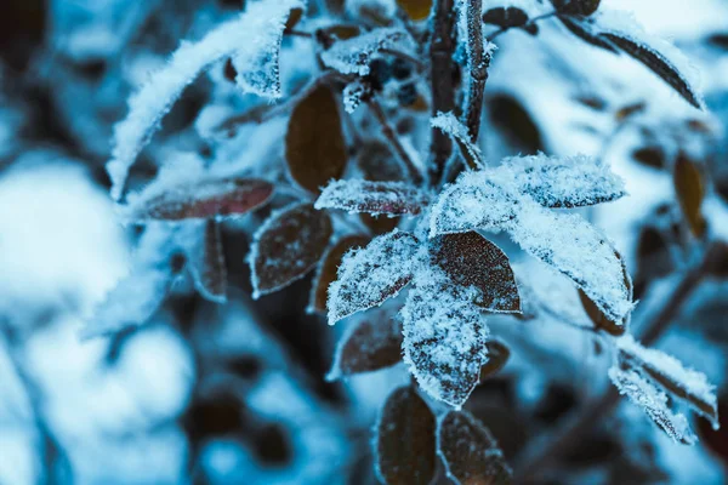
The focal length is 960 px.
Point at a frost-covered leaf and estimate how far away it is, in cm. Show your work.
Position in the image: (202, 199)
Endpoints: (129, 207), (272, 190)
Size in the image = √((272 − 129)² + (207 − 190)²) = 144 px
True size ≈ 3.3 cm
Distance = focal length × true size ÷ size in the image = 960 × 3.3 ÷ 144 = 22.0 cm
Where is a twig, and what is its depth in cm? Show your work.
Position in the image: (394, 141)
Endpoints: (370, 98), (421, 183)
Size in the image = √((421 − 370)² + (183 − 98)²) = 99 px
True size ≈ 2.3 cm
Distance = focal length × true size ÷ size in the image = 960 × 2.3 ÷ 99 = 22.3 cm
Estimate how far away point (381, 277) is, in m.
0.175
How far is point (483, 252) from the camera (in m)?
0.179
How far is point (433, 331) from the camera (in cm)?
17.0
